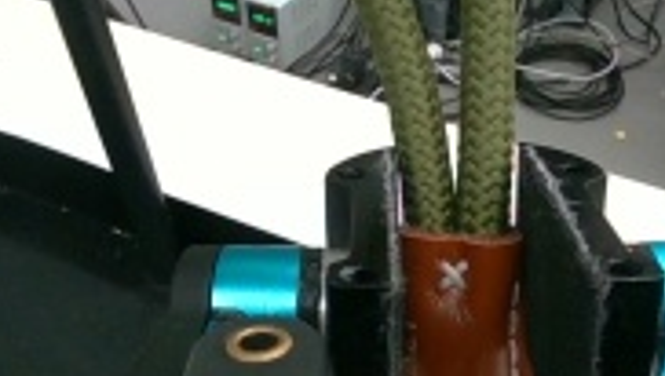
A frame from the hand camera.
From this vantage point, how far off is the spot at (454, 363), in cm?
about 8.3 centimetres
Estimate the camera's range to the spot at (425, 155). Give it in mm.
about 86 millimetres
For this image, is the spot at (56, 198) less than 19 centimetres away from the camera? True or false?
false
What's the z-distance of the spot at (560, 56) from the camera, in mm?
about 1517 millimetres
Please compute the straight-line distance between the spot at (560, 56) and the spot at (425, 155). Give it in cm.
about 151.6 centimetres
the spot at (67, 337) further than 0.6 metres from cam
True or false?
false
